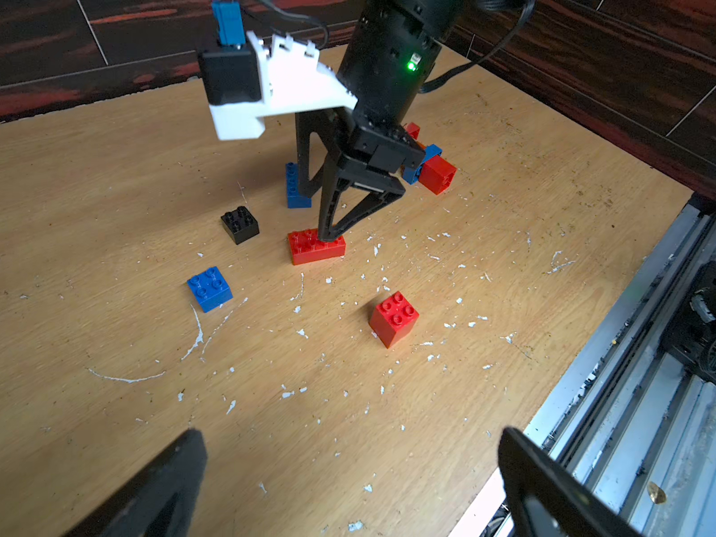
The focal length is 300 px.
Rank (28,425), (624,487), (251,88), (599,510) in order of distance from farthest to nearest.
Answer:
(624,487), (28,425), (251,88), (599,510)

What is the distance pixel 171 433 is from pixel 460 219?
407mm

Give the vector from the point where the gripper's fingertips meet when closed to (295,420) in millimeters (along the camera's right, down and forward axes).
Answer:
(-51, 75, 167)

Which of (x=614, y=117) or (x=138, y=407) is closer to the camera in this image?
(x=138, y=407)

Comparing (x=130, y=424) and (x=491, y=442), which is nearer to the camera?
(x=130, y=424)

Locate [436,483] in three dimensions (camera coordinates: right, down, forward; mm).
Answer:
(65, 169, 255)

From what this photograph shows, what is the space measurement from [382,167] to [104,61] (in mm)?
505

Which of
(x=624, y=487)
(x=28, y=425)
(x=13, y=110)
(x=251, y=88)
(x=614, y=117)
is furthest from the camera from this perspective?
(x=614, y=117)

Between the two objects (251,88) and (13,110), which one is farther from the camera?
(13,110)

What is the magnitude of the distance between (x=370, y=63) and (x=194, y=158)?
1.078 feet

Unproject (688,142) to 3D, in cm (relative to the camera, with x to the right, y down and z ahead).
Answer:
(58.4, -21.0, 56.3)

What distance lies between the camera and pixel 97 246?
1.052 feet

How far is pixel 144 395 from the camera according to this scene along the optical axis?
0.825ft

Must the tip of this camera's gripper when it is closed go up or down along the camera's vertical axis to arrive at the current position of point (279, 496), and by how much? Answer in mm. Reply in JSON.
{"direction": "down", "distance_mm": 116}

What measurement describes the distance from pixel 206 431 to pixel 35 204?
1.105ft

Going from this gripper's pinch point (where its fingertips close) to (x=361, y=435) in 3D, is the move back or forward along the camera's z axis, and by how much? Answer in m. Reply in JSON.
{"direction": "forward", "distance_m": 0.170}

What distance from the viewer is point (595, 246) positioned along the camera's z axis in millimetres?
448

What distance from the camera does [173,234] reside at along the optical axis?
0.35 metres

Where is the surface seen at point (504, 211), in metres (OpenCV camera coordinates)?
(0.216, -0.078, 0.460)

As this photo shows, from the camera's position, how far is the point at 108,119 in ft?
1.43

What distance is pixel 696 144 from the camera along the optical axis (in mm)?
559

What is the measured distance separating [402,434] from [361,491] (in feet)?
0.18

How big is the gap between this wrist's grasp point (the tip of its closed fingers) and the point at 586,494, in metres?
0.06

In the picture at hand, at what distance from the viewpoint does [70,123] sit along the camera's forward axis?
41.8cm

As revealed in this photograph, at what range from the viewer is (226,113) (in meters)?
0.17

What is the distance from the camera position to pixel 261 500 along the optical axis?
0.747 ft

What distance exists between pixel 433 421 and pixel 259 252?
250 millimetres
